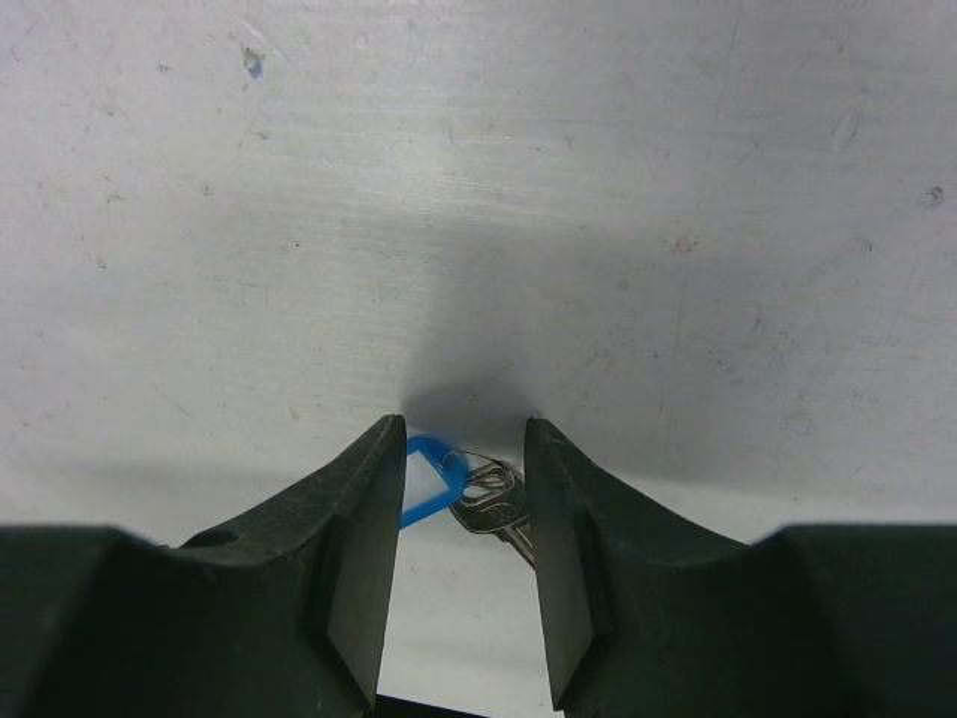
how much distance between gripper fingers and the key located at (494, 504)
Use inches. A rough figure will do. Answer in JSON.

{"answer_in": 1}

